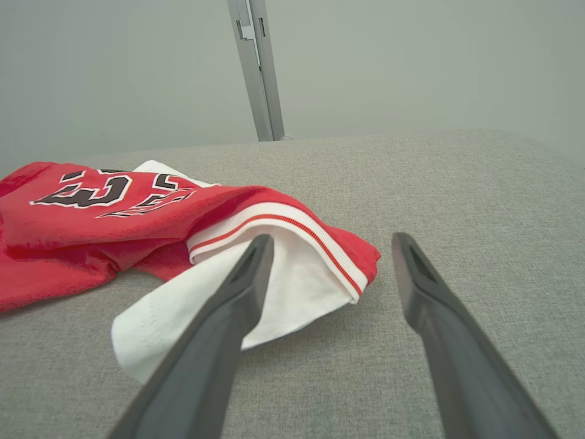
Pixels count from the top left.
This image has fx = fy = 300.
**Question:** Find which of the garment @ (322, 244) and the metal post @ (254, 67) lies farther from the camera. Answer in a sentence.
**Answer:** Depth comparison of the garment @ (322, 244) and the metal post @ (254, 67): the farther is the metal post.

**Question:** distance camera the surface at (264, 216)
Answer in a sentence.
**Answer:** The surface at (264, 216) sits 6.4 in from the camera.

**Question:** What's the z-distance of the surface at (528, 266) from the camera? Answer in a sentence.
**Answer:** From the viewpoint of this photo, the surface at (528, 266) is 7.7 in away.

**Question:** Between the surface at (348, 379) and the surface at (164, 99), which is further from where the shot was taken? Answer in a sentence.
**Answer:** Between the surface at (164, 99) and the surface at (348, 379), the greater distance from the camera belongs to the surface at (164, 99).

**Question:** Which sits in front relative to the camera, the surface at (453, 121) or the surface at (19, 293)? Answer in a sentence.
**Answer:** In this photo, of the surface at (453, 121) and the surface at (19, 293), the one closer to the camera is the surface at (19, 293).

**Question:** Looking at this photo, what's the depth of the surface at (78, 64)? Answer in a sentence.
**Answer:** Judging by eye, the surface at (78, 64) is 27.0 in from the camera.

